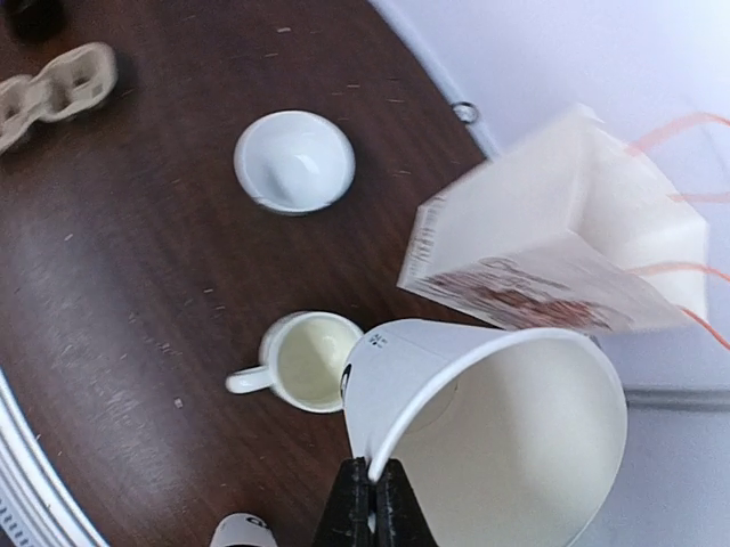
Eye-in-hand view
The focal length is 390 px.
the surface at (130, 272) depth (from camera): 362mm
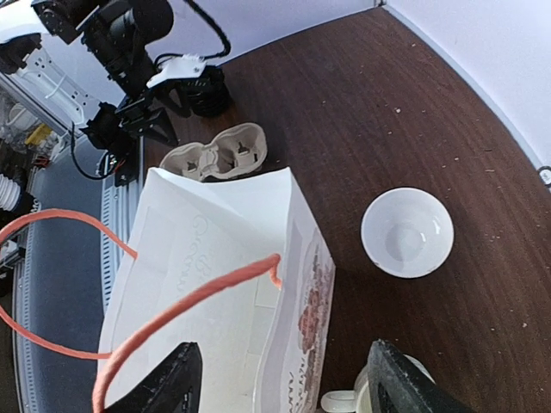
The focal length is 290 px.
the surface at (225, 161) depth (from camera): 512mm
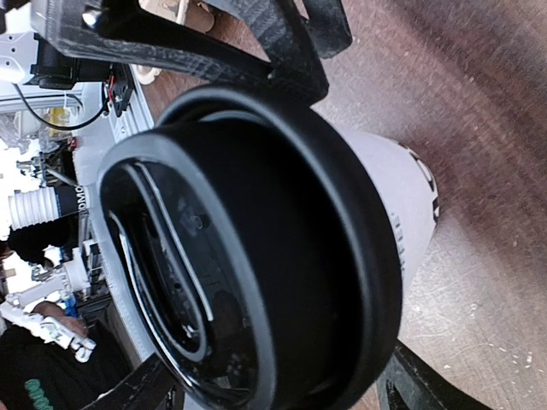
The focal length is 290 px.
the surface at (161, 304) depth (from camera): 66mm
